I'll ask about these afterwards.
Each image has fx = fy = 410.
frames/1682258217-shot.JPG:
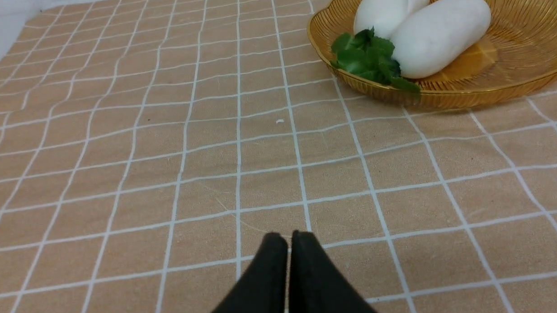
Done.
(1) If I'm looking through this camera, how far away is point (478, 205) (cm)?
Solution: 26.6 centimetres
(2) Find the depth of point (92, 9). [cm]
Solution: 65.2 centimetres
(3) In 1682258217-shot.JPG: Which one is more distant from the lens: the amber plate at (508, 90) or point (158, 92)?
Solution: point (158, 92)
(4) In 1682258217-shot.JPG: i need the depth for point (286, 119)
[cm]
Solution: 36.4 centimetres
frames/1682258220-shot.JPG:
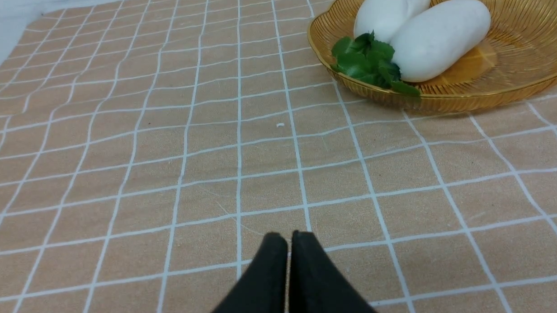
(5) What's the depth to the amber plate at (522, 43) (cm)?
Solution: 40.1 centimetres
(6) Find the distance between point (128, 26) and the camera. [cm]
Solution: 59.3 centimetres
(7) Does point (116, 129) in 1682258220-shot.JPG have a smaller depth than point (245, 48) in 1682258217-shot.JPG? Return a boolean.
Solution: true
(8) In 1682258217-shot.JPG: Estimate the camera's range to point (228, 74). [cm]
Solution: 44.1 centimetres
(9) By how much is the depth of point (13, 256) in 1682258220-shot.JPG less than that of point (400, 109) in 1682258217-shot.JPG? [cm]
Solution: 5.2 centimetres
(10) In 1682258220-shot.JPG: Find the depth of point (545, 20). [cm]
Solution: 39.6 centimetres
